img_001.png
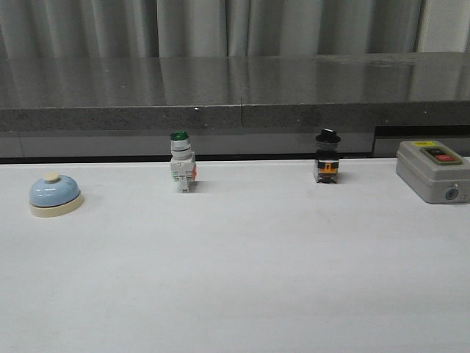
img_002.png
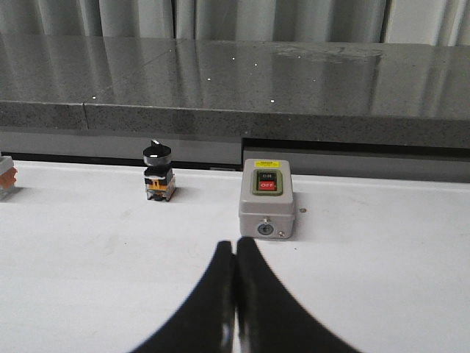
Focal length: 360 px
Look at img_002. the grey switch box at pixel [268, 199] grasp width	0.056 m
